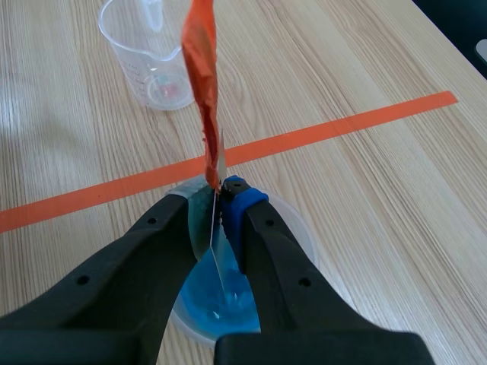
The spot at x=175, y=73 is 7 cm above the table.
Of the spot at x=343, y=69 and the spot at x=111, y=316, the spot at x=343, y=69 is lower.
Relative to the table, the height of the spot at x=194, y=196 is 17 cm.
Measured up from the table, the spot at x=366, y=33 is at 0 cm.
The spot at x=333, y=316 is 20 cm above the table.
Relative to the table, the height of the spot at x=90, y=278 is 19 cm.
